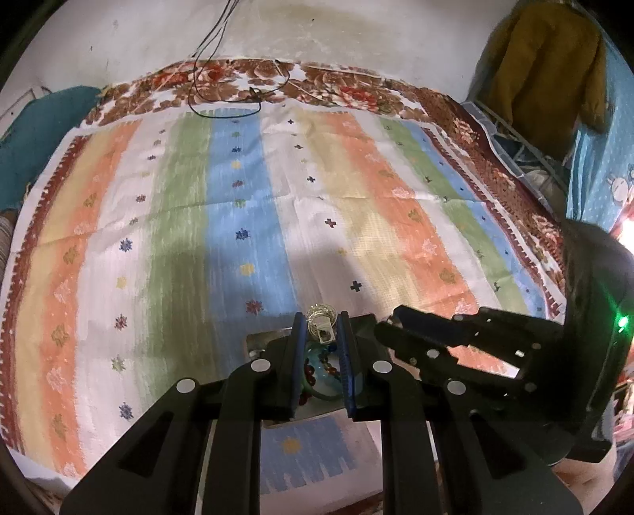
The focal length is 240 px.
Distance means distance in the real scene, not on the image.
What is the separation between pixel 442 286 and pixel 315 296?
0.23 meters

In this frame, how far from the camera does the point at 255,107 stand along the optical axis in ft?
1.88

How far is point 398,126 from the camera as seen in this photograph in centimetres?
70.4

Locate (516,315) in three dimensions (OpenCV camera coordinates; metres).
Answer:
(0.141, 0.039, 0.131)

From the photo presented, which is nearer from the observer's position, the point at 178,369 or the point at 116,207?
the point at 178,369

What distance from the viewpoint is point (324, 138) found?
53.7cm

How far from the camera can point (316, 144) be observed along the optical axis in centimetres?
51.6

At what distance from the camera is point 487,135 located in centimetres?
86.4

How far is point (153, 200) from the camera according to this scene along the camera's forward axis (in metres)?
0.34

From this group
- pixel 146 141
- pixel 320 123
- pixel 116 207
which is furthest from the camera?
pixel 320 123

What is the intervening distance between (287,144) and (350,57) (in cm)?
64.9

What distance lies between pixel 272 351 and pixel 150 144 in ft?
1.88

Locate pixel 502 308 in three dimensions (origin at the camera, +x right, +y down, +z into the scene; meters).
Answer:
(0.368, 0.095, 0.388)

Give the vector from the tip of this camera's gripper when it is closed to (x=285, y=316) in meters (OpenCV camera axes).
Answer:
(-0.044, 0.034, 0.167)

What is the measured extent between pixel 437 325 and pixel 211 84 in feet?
2.91

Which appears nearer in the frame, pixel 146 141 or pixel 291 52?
pixel 146 141

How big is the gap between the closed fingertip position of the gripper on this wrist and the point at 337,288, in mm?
204

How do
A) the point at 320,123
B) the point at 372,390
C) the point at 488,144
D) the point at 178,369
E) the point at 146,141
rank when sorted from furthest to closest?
the point at 488,144
the point at 320,123
the point at 146,141
the point at 178,369
the point at 372,390

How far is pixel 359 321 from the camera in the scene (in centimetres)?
25.9

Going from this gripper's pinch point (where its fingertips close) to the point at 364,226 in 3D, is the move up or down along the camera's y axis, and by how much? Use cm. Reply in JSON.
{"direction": "up", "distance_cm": 9.5}

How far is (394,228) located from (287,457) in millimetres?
388

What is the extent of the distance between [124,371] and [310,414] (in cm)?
22.5

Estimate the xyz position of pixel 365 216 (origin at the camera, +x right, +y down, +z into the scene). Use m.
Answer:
(0.079, -0.079, 0.419)

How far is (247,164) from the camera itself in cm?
43.0

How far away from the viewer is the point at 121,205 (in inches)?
12.36

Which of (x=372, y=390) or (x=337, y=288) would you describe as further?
(x=337, y=288)

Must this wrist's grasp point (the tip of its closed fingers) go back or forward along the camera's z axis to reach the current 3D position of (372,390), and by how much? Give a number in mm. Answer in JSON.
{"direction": "back", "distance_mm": 60}
